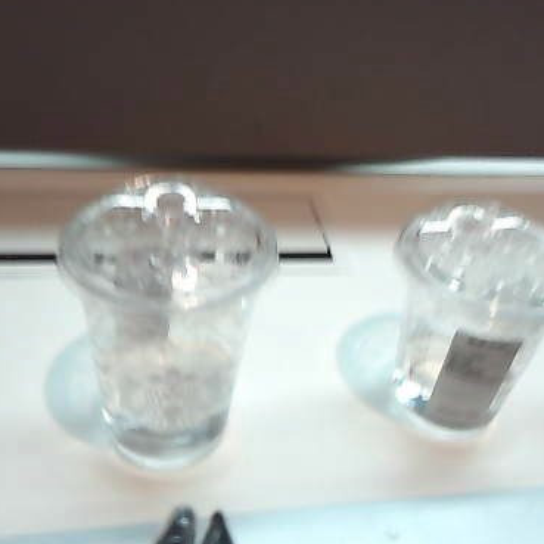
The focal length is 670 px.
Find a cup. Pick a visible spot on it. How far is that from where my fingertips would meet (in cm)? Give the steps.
Where the fingertips would meet: pixel (200, 535), depth ≈ 9.5 cm
Cup: pixel (167, 261), depth ≈ 28.8 cm
Ahead = object depth − fingertip depth = 28.8 − 9.5 = 19.3 cm
Right of the fingertips ≈ -3.3 cm
Down from the fingertips ≈ -4.0 cm
Distance = √(ahead² + right² + down²) = √(19.3² + (-3.3)² + (-4.0)²) = 20.0 cm
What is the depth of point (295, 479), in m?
0.346
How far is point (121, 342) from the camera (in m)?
0.287
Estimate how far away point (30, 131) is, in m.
0.562
